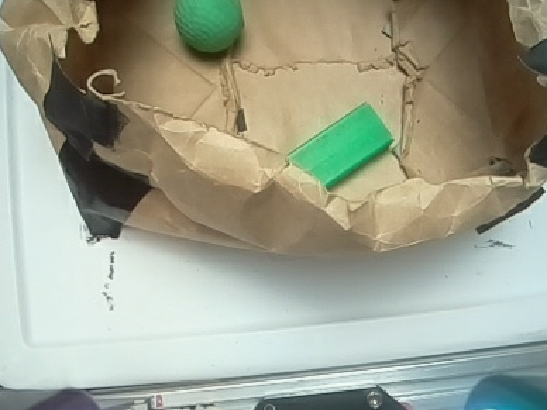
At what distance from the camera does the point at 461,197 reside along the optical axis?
0.600 ft

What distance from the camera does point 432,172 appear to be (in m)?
0.28

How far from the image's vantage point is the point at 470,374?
0.881ft

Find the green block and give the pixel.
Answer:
[339, 144]

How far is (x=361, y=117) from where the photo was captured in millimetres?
278

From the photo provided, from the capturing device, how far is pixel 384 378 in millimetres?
268

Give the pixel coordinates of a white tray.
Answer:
(268,303)

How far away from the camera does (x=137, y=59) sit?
29.0 cm

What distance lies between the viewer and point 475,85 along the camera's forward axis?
0.29 m

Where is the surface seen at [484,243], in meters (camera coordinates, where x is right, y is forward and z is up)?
(0.130, 0.283, -0.023)

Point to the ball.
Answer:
(209, 17)

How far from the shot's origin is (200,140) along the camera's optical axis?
17.8 centimetres

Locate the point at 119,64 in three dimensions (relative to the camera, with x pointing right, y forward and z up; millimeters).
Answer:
(-94, 289, 86)
